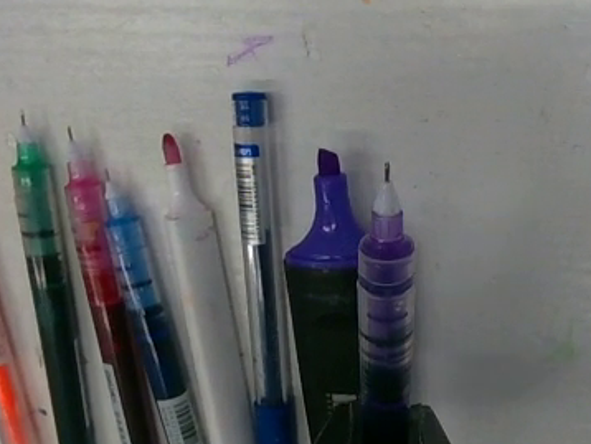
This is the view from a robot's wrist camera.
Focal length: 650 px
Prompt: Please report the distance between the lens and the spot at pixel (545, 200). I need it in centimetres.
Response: about 15.0 centimetres

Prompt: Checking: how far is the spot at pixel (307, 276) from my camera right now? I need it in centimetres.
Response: about 15.8 centimetres

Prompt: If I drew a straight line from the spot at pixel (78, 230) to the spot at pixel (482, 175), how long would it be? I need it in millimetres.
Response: about 108 millimetres

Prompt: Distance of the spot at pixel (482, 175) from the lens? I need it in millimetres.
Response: about 154 millimetres

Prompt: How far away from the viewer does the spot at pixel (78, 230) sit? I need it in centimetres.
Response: about 18.5 centimetres

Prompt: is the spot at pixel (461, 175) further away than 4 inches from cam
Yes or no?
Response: yes

